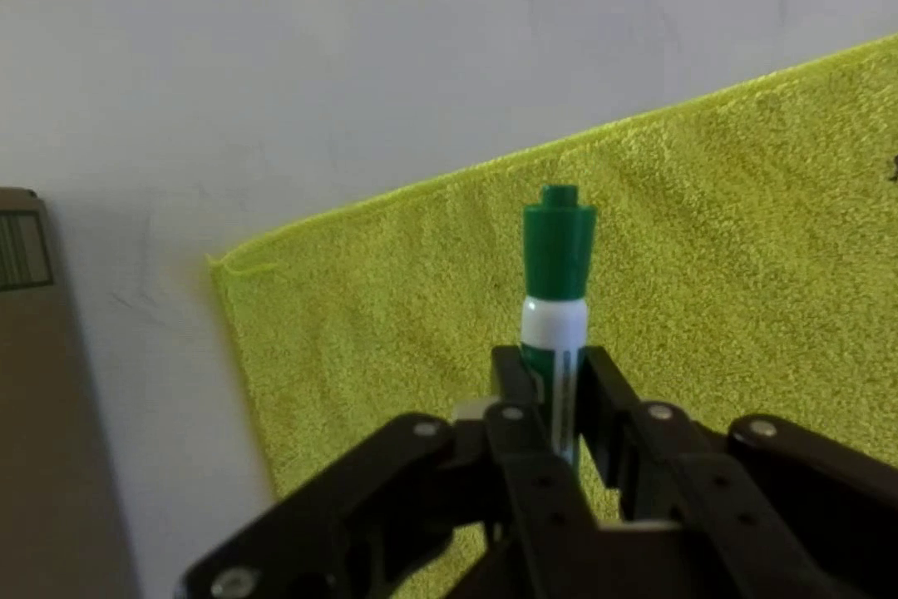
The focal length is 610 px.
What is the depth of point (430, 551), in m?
0.121
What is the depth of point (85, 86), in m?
0.298
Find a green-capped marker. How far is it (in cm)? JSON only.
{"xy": [558, 221], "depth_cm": 15.4}
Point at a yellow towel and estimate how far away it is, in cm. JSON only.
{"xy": [776, 190], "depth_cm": 22.9}
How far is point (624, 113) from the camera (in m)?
0.241
